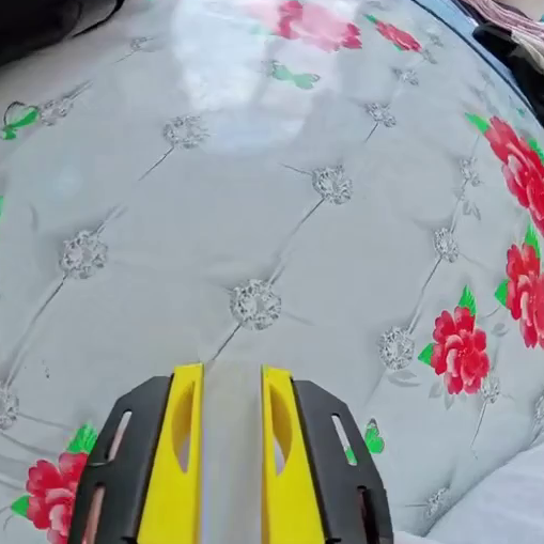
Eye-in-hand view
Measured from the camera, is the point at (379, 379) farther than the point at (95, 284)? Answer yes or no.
yes
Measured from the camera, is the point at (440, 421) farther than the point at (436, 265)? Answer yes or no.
no
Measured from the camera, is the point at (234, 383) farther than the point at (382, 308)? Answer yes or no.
no
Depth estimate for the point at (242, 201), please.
~242 millimeters
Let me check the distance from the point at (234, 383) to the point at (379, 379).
~122 millimeters
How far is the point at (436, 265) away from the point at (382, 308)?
~87 millimeters
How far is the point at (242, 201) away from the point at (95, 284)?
~127 millimeters
